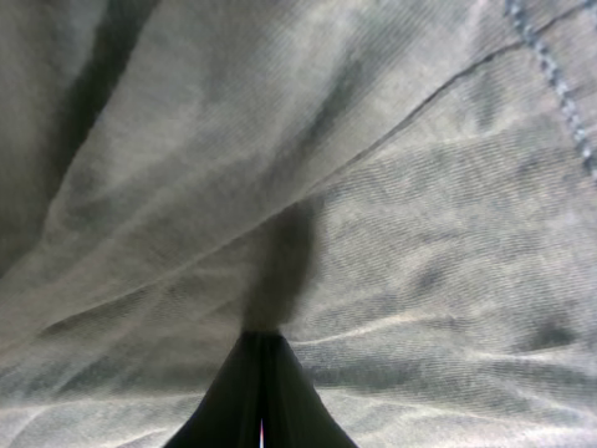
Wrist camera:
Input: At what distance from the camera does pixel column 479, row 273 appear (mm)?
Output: 78
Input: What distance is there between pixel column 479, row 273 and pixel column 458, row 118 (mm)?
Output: 30
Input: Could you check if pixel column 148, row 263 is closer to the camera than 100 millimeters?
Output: yes
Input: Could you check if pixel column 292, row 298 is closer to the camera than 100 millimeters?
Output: yes
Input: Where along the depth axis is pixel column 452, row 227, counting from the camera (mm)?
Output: 75
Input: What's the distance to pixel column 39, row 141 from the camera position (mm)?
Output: 72
